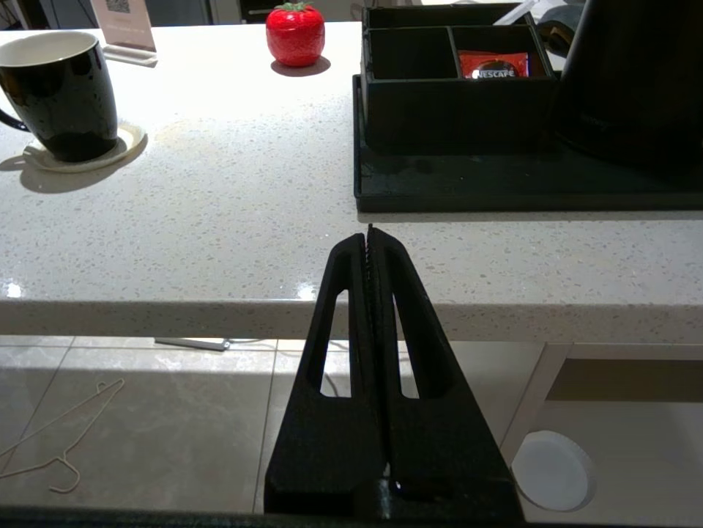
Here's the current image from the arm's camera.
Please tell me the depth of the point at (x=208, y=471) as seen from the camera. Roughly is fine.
Maybe 102cm.
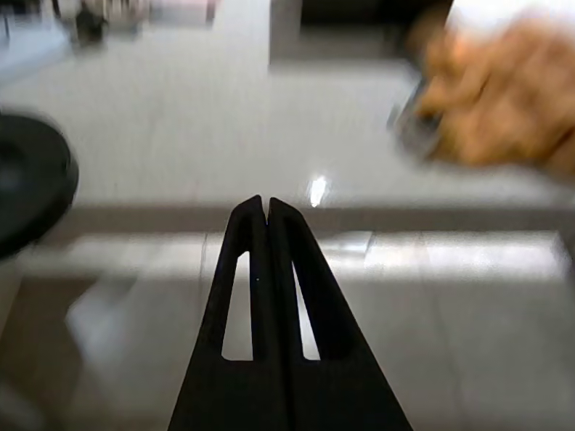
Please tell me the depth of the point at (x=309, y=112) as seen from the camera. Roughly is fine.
Maybe 36cm.
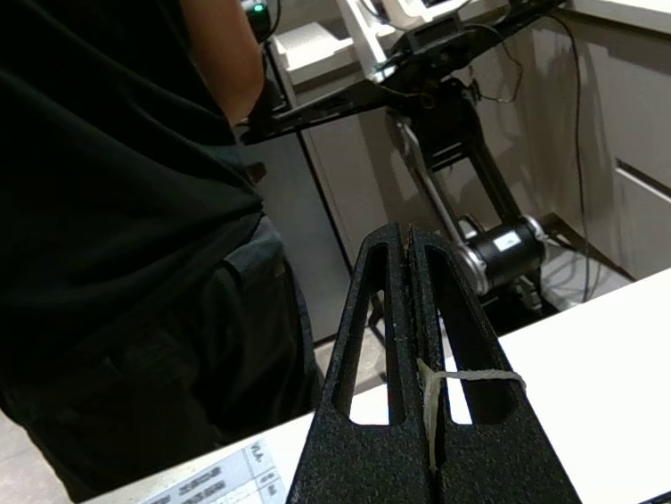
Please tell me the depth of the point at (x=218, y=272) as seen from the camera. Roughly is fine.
Maybe 62cm.
